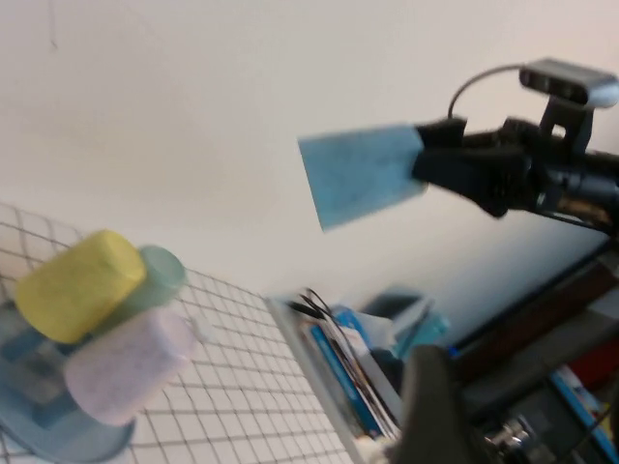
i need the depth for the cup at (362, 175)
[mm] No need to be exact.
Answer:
430 mm
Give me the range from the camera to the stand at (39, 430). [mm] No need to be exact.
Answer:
474 mm
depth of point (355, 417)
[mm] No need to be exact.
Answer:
1075 mm
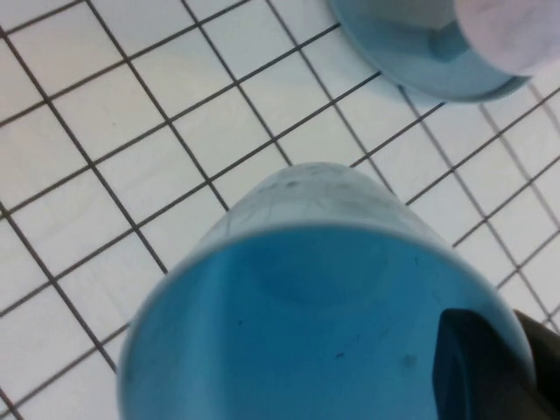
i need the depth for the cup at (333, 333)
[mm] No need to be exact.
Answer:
176 mm
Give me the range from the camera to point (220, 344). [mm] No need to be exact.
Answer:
159 mm
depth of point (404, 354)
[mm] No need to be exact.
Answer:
162 mm
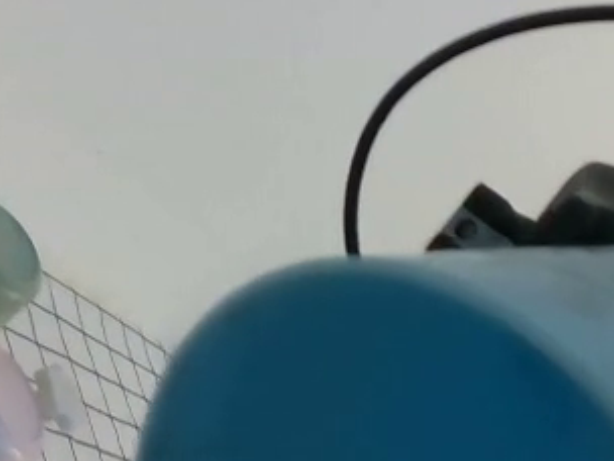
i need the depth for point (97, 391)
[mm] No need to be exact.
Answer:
884 mm
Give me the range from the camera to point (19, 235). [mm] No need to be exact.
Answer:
505 mm
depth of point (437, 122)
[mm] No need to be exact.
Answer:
845 mm
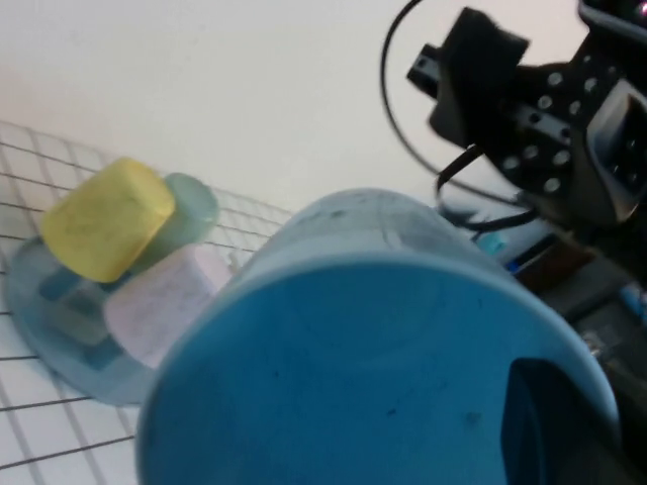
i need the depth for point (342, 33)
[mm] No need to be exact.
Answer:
716 mm
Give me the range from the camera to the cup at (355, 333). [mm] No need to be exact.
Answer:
198 mm
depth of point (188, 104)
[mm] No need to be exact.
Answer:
707 mm
